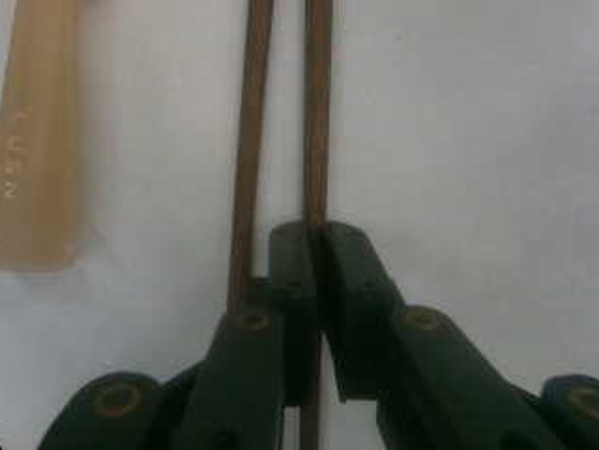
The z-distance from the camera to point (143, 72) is 4in.
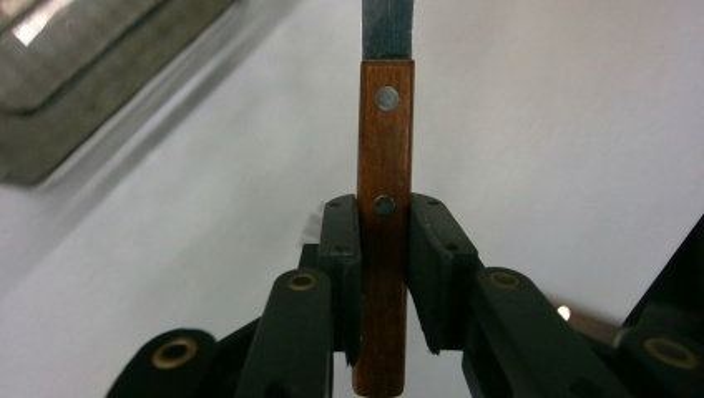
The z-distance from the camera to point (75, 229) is 6in.
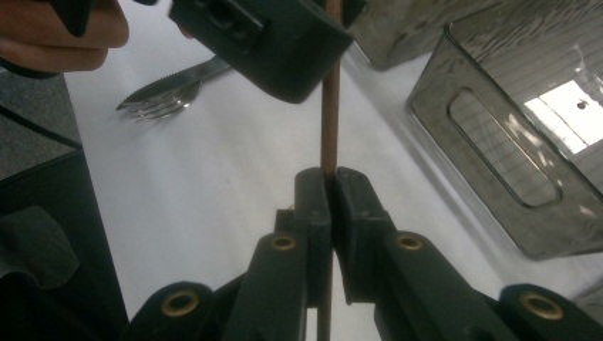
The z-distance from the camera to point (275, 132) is 9in.
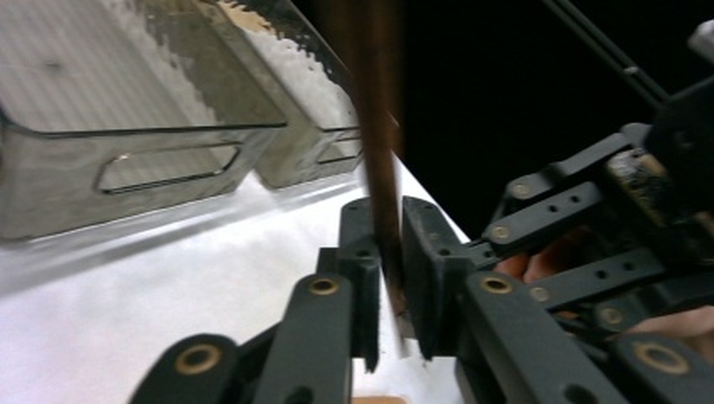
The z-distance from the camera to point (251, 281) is 10in.
